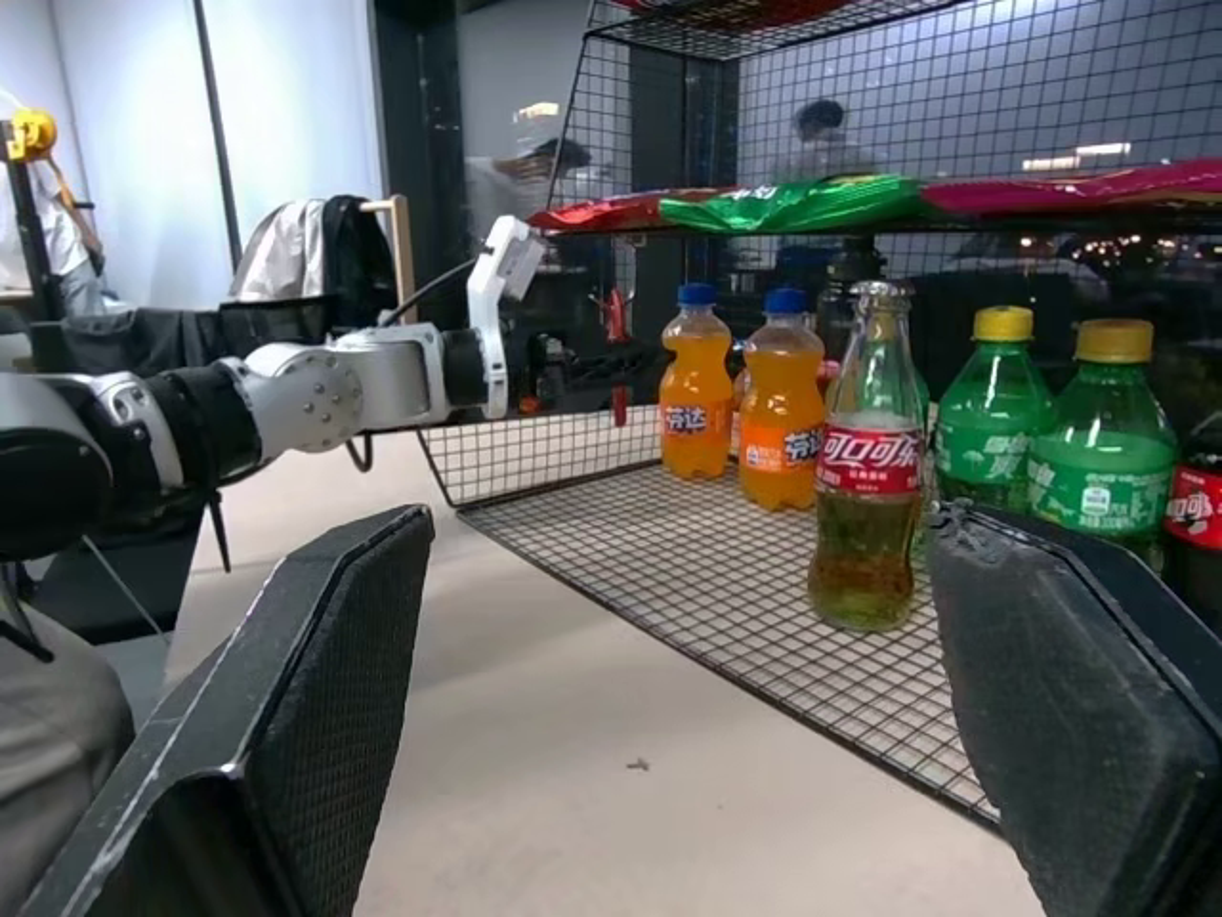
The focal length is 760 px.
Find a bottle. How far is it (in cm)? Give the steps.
Location: (867, 478)
Endpoints: (857, 629), (886, 283)
Apparent size = √((886 − 857)² + (629 − 283)²) = 347 px
True size ≈ 17.5 cm
Distance from the camera = focal length × true size ÷ apparent size = 760 × 17.5 ÷ 347 = 38.3 cm
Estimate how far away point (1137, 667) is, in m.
0.064
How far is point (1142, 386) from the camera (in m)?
0.347
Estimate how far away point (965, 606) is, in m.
0.088
